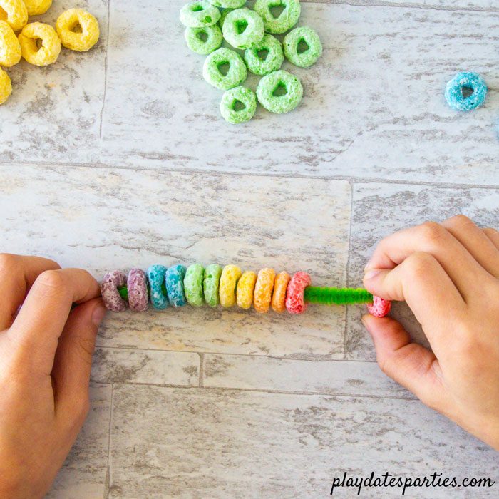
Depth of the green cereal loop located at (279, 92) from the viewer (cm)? 33.4 centimetres.
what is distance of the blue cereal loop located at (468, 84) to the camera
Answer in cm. 32.8 centimetres.
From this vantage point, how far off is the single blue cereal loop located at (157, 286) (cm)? 31.5 centimetres.
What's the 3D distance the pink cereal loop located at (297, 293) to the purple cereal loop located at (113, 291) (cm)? 6.3 centimetres.
